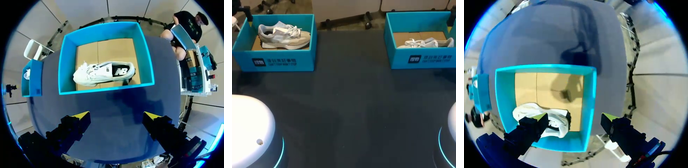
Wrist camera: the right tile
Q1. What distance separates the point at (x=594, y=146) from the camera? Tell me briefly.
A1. Looks like 47.4 inches.

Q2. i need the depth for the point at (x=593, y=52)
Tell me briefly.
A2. About 12.4 inches from the camera.

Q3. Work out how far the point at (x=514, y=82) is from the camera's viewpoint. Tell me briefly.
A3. Maybe 11.7 inches.

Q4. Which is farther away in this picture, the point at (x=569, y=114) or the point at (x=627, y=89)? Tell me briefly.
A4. The point at (x=627, y=89) is further.

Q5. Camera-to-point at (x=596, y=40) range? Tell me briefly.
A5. Its depth is about 12.3 inches.

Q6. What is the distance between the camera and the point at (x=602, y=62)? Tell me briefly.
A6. Roughly 12.6 inches from the viewpoint.

